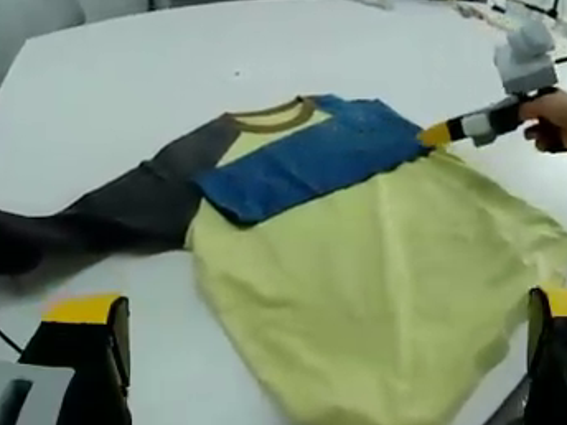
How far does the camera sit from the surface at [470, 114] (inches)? 13.5
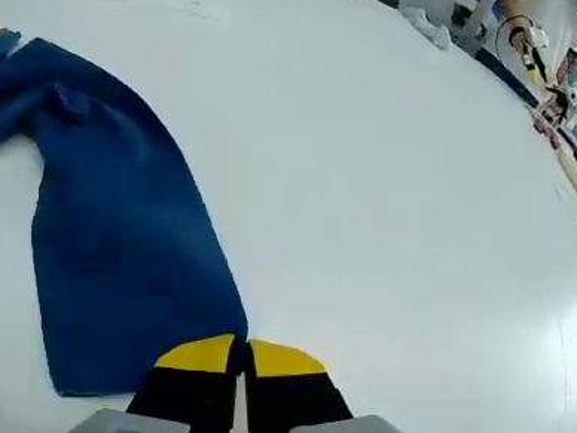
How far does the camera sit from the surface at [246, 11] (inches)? 13.5
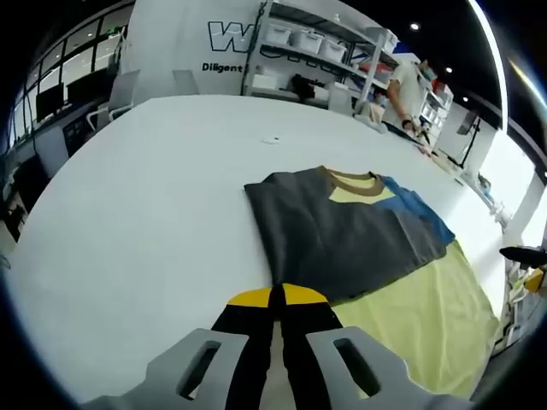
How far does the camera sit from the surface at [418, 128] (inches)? 38.8
